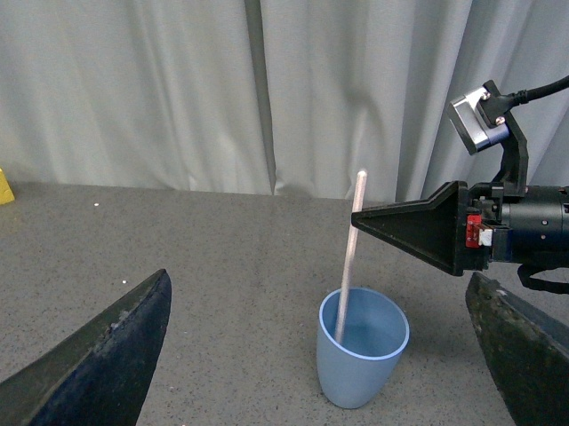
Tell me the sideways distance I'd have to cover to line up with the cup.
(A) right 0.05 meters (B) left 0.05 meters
(A)

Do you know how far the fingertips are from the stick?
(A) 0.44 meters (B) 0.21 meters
(B)

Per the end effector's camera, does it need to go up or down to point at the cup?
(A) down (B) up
(A)

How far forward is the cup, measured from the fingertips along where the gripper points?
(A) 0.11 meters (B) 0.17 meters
(A)

